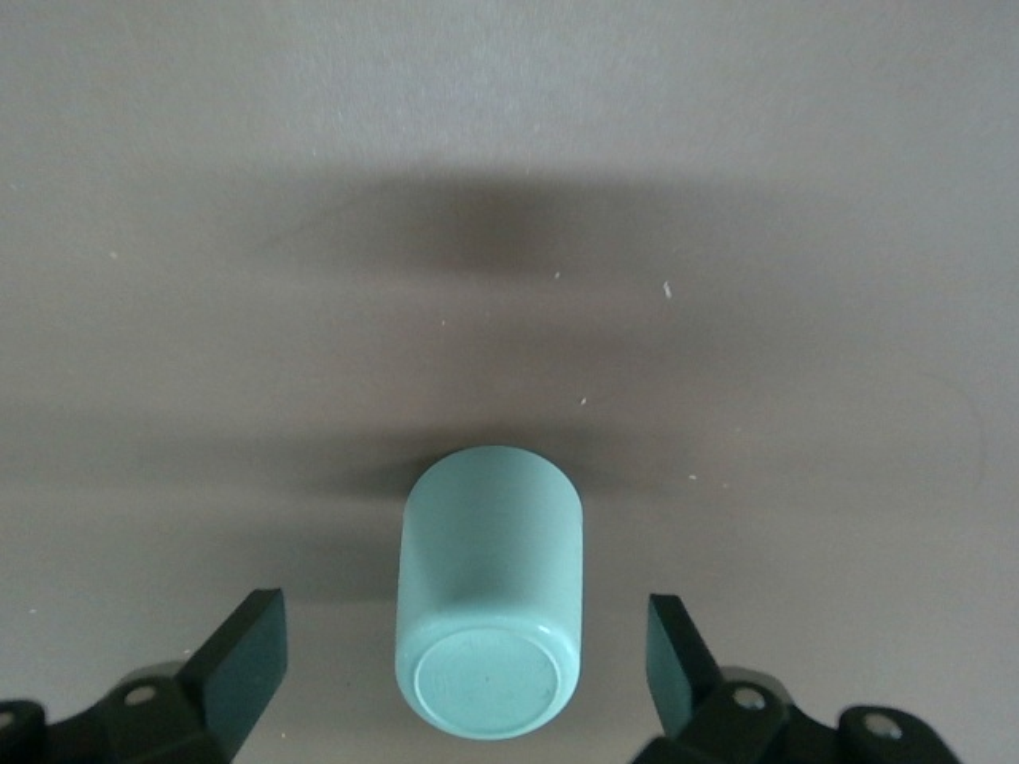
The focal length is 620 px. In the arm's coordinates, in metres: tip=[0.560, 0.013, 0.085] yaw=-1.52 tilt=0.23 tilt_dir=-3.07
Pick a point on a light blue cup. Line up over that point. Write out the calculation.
Light blue cup: at (489, 596)
Where the gripper would land: (479, 501)
Offset right in the image ≈ 0.005 m
Offset up in the image ≈ -0.007 m
Image right, in the arm's axes = (cos(yaw), sin(yaw)) = (cos(-1.52), sin(-1.52)) = (0.051, -0.999)
Image up, in the arm's axes = (-sin(yaw), cos(yaw)) = (0.999, 0.051)
Move = offset right × image right + offset up × image up = 0.005 × (0.051, -0.999) + (-0.007) × (0.999, 0.051) = (-0.007, -0.005) m
Target = tip + move = (0.560, 0.013) + (-0.007, -0.005) = (0.553, 0.008) m
Distance to move = √((-0.007)² + (-0.005)²) = 0.009 m
Lined up to begin with (within 0.02 m)? 0.009 < 0.02, so yes
